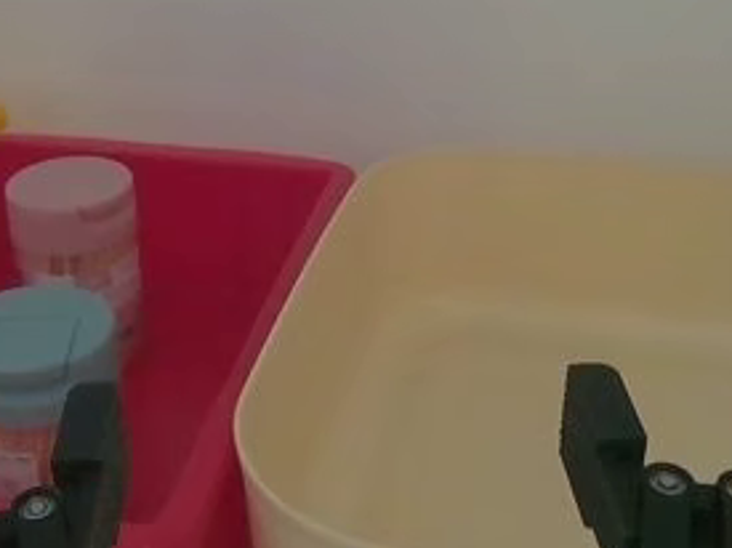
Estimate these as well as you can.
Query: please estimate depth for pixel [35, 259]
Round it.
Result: 39 centimeters
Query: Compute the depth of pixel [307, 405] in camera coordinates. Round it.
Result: 36 centimeters
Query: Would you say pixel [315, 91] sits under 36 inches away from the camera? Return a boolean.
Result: True
